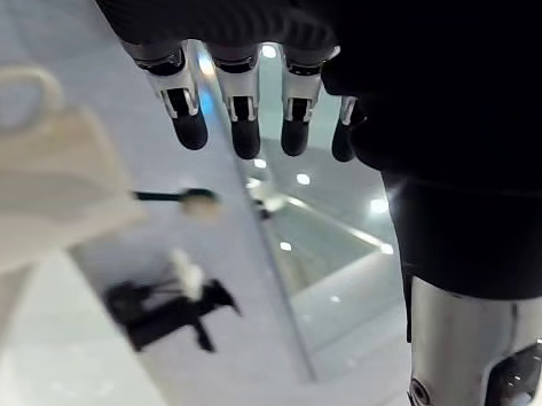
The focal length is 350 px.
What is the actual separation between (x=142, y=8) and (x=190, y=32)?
0.010 meters

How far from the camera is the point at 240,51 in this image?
0.320ft

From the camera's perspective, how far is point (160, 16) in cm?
7.8

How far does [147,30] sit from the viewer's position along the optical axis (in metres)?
0.083

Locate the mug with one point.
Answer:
(2, 194)

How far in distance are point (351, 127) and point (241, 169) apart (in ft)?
1.941

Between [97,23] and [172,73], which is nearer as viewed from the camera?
[172,73]

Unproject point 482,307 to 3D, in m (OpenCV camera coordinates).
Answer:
(0.042, 0.021, 0.068)

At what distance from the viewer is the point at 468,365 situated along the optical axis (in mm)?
76

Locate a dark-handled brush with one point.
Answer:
[181,196]

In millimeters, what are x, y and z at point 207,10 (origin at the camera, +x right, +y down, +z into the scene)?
(-13, -38, 75)

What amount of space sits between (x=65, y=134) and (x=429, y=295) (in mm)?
188

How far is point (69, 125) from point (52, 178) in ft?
0.095

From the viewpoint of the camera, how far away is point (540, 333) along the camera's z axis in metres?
0.070

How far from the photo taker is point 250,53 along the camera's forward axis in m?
0.108

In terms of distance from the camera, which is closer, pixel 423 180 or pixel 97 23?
pixel 423 180

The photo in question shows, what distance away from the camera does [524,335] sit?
7.0 centimetres

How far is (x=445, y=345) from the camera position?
7.6cm
